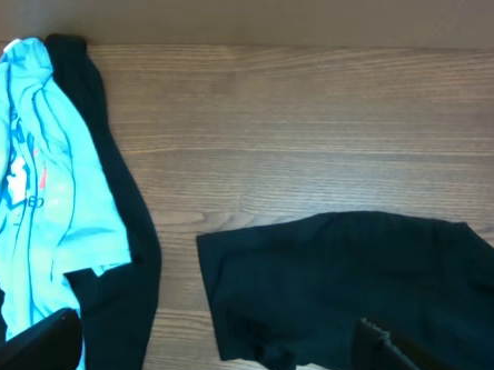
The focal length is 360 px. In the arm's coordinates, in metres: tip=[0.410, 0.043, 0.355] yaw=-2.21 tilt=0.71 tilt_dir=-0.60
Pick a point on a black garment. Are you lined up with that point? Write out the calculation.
Black garment: at (303, 276)
Spot straight below the gripper: (227, 303)
Gap right in the image ~ 0.090 m
Gap up in the image ~ 0.032 m
Image right, in the arm's axes = (cos(yaw), sin(yaw)) = (cos(-2.21), sin(-2.21)) = (-0.597, -0.803)
Image up, in the arm's axes = (-sin(yaw), cos(yaw)) = (0.803, -0.597)
Move = gap right * image right + gap up * image up = 0.090 * (-0.597, -0.803) + 0.032 * (0.803, -0.597) = (-0.028, -0.091) m
Goal = tip + move = (0.410, 0.043) + (-0.028, -0.091) = (0.382, -0.048) m
Length of the move = sqrt((-0.028)**2 + (-0.091)**2) = 0.095 m
Lined up (within 0.02 m)? 0.095 >= 0.02, so no
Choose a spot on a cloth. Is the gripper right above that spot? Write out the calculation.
Cloth: at (36, 229)
Spot straight below the gripper: (227, 303)
Gap right in the image ~ -0.229 m
Gap up in the image ~ 0.082 m
Image right, in the arm's axes = (cos(yaw), sin(yaw)) = (cos(-2.21), sin(-2.21)) = (-0.597, -0.803)
Image up, in the arm's axes = (-sin(yaw), cos(yaw)) = (0.803, -0.597)
Move = gap right * image right + gap up * image up = -0.229 * (-0.597, -0.803) + 0.082 * (0.803, -0.597) = (0.203, 0.135) m
Goal = tip + move = (0.410, 0.043) + (0.203, 0.135) = (0.613, 0.178) m
Length of the move = sqrt(0.203**2 + 0.135**2) = 0.244 m
Lined up (within 0.02 m)? 0.244 >= 0.02, so no
